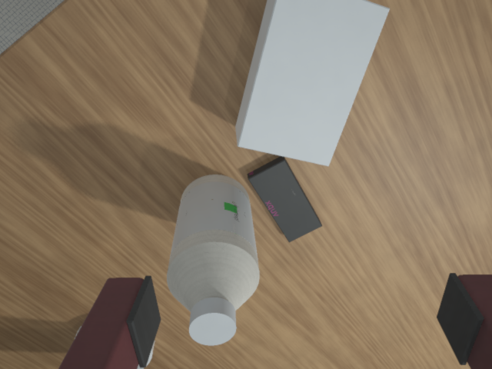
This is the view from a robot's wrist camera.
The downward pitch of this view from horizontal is 62°.
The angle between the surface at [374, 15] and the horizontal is 0°.
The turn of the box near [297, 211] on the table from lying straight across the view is 60°.
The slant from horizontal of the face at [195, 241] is 89°.
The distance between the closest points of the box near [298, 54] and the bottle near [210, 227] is 5.1 centimeters.
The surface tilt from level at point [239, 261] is 55°.
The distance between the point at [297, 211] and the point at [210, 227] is 11.8 centimeters.
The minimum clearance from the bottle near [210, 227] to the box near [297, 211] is 1.0 centimeters.
